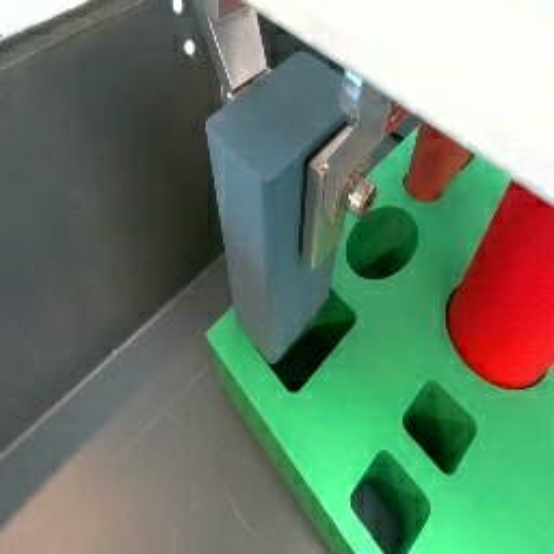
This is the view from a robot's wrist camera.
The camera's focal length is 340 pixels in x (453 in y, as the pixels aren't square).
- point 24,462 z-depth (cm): 21
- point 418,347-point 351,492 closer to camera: point 351,492
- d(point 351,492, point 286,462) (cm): 3
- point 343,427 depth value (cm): 16
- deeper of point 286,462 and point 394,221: point 394,221
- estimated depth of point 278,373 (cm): 23
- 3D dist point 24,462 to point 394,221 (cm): 27
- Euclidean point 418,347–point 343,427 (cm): 5
